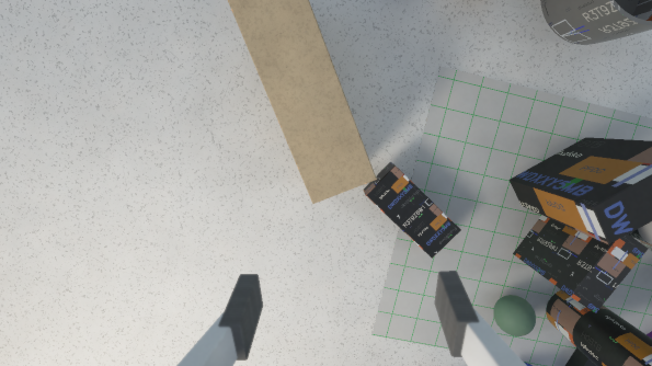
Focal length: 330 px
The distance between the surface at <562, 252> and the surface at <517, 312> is 0.08 m.
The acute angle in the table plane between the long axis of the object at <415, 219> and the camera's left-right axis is 43°.
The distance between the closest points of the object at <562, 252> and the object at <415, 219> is 0.08 m.
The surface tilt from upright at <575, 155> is 0°.
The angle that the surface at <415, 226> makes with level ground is 0°.
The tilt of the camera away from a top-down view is 10°.
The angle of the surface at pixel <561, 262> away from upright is 0°.
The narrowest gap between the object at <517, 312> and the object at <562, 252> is 0.03 m.
